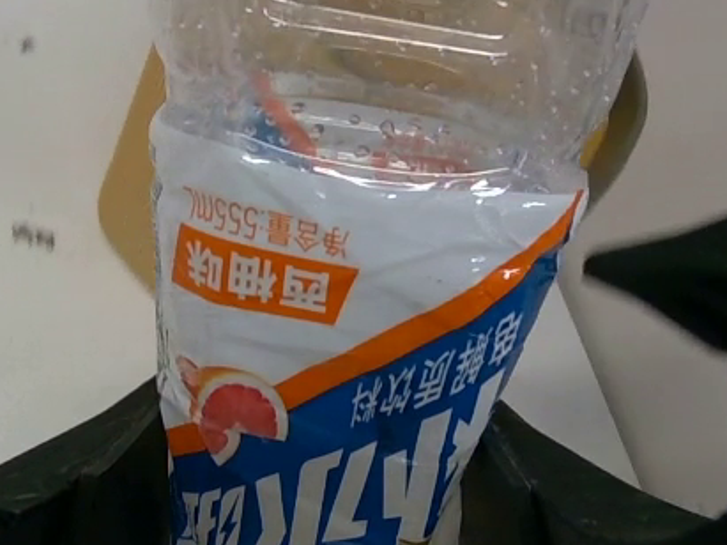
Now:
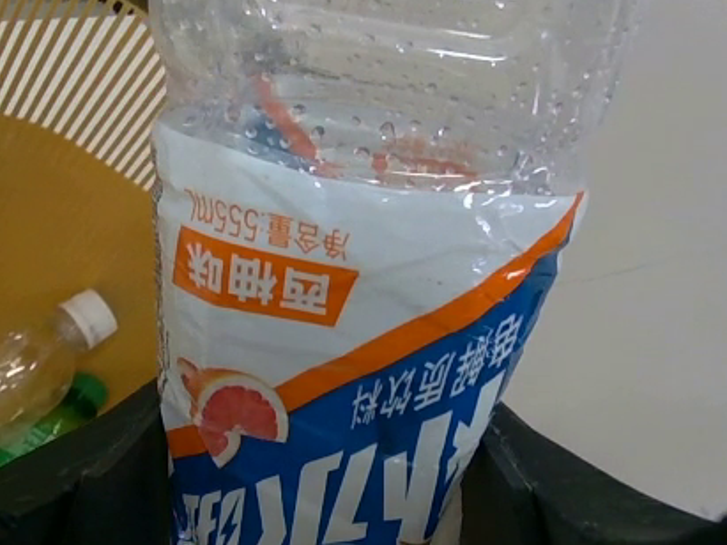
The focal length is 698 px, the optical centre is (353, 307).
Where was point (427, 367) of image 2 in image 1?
moved
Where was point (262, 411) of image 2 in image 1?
moved
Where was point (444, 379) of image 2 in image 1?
moved
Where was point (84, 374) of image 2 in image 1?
hidden
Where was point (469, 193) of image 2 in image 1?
moved
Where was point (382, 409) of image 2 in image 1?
moved
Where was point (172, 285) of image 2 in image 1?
moved
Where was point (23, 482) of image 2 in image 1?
on the gripper
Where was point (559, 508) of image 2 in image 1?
on the gripper
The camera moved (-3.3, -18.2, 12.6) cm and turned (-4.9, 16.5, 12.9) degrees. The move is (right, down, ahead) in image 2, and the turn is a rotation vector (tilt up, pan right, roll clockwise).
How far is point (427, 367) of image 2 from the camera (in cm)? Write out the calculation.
Same point in image 1: it moved, so can't triangulate
Estimated depth ≈ 9.3 cm
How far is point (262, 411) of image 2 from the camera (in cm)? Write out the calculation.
Same point in image 1: it moved, so can't triangulate
Estimated depth ≈ 9.6 cm
